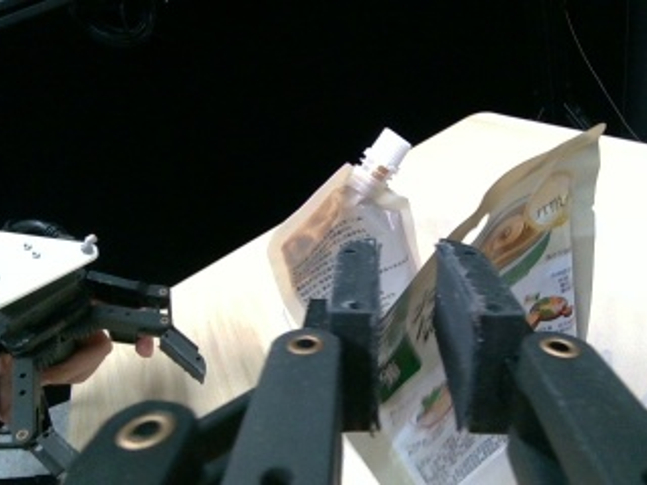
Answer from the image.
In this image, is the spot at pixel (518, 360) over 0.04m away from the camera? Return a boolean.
True
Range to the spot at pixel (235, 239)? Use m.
1.166m
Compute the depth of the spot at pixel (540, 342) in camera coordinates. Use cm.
7.2cm
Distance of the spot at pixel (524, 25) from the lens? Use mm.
1237mm
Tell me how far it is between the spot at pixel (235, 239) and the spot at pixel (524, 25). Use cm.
103.5cm
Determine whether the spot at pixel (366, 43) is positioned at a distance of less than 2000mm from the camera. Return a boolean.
True
